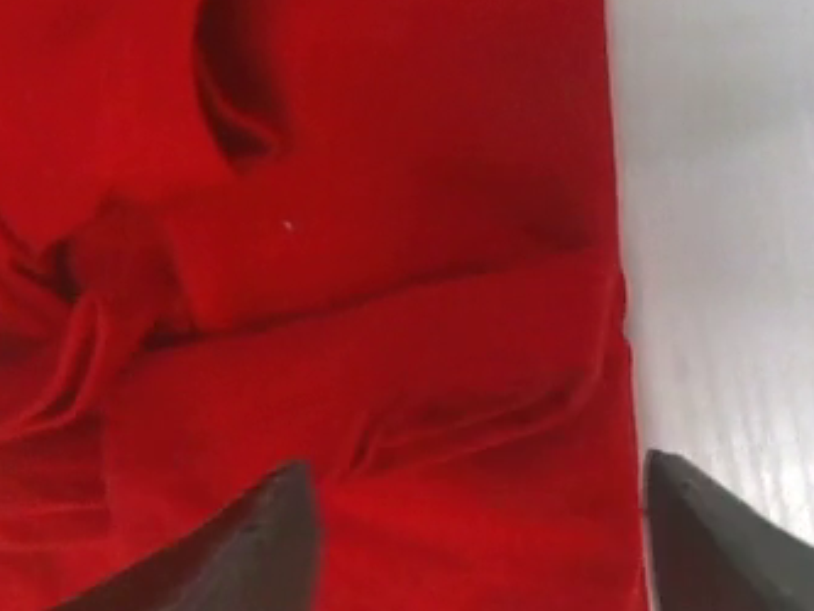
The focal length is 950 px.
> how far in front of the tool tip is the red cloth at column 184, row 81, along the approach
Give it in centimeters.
8.5 cm
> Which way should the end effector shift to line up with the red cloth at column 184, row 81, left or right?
left
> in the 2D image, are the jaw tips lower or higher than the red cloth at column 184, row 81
lower
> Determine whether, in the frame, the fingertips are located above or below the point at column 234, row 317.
below
